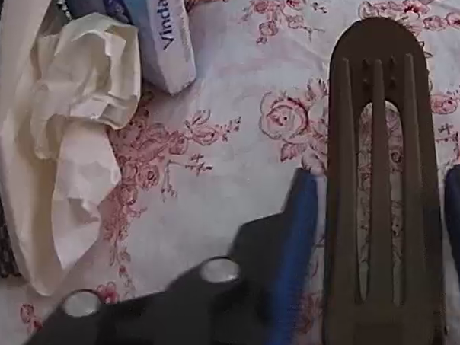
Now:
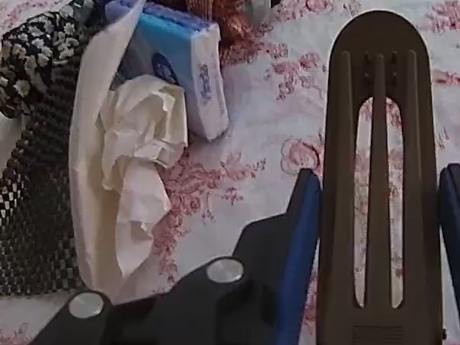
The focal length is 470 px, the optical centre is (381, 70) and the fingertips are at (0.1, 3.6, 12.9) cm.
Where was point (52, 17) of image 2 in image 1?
out of view
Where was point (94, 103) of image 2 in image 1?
[20, 45]
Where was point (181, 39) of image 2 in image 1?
out of view
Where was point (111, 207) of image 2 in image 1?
[48, 180]
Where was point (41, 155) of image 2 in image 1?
out of view
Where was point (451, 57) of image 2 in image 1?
out of view
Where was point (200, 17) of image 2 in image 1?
out of view
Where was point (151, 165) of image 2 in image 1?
[97, 126]
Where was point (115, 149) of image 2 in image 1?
[47, 106]
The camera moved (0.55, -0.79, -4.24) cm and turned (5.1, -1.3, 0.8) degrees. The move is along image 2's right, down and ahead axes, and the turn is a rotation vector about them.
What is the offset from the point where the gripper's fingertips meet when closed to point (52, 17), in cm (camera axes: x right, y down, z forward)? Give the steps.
Same point in image 1: out of view, so can't triangulate
Estimated depth ≈ 23.1 cm
Right of the camera ≈ -19.8 cm
Down from the camera ≈ -3.2 cm
Offset = (right, down, depth) − fingertips = (-19.8, -3.2, 23.1) − (0.1, 3.6, 12.9) = (-19.9, -6.8, 10.2) cm
Between the fingers? no
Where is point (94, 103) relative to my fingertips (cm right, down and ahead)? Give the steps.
Same point in image 1: (20, 45)
Lens distortion: too large to triangulate
Estimated depth ≈ 15.5 cm
Right of the camera ≈ -10.9 cm
Down from the camera ≈ 1.2 cm
Offset = (right, down, depth) − fingertips = (-10.9, 1.2, 15.5) − (0.1, 3.6, 12.9) = (-11.0, -2.4, 2.6) cm
Between the fingers? no
